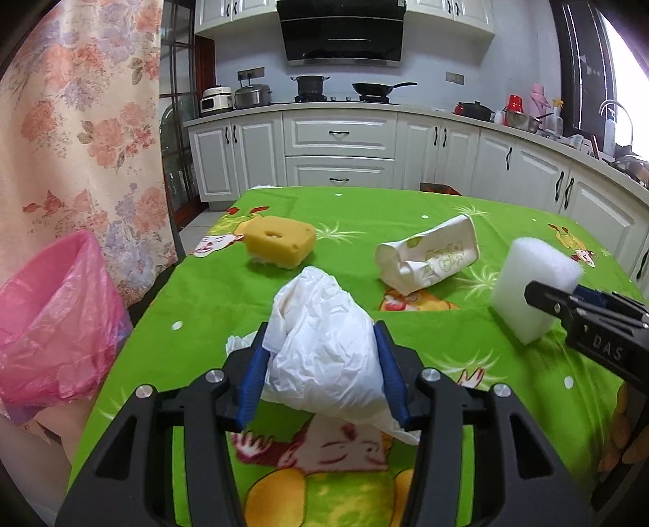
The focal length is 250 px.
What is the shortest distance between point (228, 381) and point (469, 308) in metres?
0.201

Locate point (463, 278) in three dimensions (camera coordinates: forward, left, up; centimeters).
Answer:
(22.7, -14.3, -1.2)

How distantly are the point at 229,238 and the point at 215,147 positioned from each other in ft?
5.371

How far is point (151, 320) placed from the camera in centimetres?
19.1

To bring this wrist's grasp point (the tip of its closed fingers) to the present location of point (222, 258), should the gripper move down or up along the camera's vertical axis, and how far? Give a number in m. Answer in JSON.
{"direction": "up", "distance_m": 0.044}

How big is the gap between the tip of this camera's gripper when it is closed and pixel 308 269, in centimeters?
3.4

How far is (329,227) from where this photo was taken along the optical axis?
316mm

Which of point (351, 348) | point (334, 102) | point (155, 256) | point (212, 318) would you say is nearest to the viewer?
point (351, 348)

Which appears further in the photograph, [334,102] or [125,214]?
[334,102]

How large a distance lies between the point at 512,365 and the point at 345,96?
211.4cm

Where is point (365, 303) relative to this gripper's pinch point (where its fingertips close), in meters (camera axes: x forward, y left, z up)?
(0.076, -0.035, 0.004)

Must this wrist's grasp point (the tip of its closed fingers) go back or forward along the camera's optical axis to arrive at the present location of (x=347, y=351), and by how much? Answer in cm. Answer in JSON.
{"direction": "back", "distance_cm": 3.8}

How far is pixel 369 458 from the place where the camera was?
0.108m

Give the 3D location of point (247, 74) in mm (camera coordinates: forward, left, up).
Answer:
(1625, 663, 1677)

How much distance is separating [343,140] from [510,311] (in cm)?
153.7

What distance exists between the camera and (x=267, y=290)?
0.223 meters

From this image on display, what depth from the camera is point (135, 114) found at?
0.373m

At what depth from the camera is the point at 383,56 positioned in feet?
4.471

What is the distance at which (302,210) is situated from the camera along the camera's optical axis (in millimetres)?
358

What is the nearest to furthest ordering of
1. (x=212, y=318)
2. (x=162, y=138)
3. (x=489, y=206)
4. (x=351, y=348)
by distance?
1. (x=351, y=348)
2. (x=212, y=318)
3. (x=489, y=206)
4. (x=162, y=138)

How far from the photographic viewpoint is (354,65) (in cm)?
150.9

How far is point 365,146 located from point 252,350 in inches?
63.21

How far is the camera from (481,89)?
1375 mm

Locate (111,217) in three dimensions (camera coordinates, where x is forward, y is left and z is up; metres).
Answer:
(0.371, 0.437, 0.103)

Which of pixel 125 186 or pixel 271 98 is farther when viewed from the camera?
pixel 271 98

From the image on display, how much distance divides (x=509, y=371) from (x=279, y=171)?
67.41 inches

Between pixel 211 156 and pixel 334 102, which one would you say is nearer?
pixel 334 102
